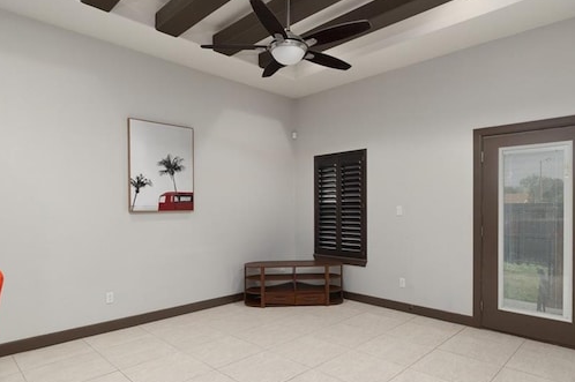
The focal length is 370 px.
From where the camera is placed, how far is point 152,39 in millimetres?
4060

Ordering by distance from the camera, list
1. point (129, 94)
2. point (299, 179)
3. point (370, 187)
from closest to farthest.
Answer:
point (129, 94) < point (370, 187) < point (299, 179)

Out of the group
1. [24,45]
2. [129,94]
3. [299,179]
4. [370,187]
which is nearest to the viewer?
[24,45]

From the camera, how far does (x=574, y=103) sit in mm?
3464

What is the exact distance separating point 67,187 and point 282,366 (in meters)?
2.70

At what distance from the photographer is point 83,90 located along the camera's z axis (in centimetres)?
392

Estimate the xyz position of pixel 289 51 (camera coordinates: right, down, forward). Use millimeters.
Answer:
(16, -1077, 2949)

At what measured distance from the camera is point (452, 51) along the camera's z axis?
427cm

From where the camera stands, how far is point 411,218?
15.2ft

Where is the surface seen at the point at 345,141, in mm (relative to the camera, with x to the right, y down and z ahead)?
(848, -711, 5423)

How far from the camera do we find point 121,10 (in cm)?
360

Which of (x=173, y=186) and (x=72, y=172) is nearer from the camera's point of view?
(x=72, y=172)

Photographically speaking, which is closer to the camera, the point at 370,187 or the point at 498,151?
the point at 498,151

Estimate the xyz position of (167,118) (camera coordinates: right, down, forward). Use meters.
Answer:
(-1.44, -0.87, 4.59)

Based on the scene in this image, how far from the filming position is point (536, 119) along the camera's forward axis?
3680mm

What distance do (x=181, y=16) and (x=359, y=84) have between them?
2.62 m

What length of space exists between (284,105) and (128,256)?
3.31m

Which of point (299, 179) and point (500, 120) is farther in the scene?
point (299, 179)

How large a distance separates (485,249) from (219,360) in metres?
2.97

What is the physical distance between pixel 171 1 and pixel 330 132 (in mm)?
2832

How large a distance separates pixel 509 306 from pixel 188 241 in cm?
373

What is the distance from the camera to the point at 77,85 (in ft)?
12.7

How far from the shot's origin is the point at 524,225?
3731 millimetres
